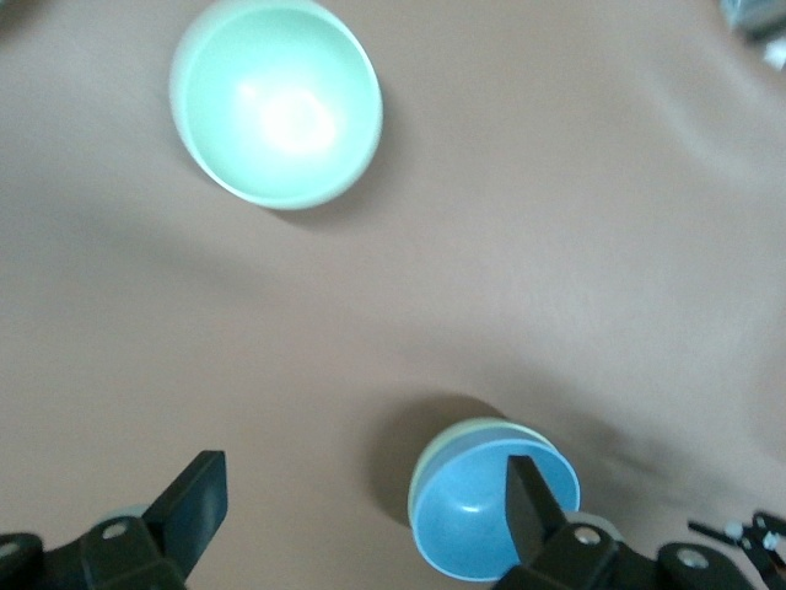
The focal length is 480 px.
1. Give the lateral move that would center the gripper on the green bowl at (x=276, y=97).
It's 0.081 m to the left.
2. Project the fingertip-to-green bowl at (x=276, y=97) vector onto the approach axis: how long is it?
0.211 m forward.
